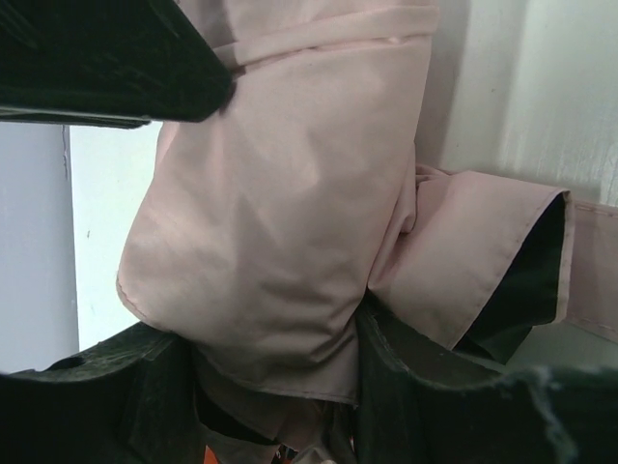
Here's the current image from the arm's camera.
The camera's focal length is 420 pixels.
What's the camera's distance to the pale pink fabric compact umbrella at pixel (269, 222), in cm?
9.3 cm
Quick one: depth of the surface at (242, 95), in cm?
9.5 cm
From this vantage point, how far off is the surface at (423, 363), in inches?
2.9 in
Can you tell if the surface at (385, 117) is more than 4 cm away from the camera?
yep
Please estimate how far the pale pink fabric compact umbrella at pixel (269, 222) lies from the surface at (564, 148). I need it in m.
0.075 m
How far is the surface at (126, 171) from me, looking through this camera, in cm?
34.7 cm
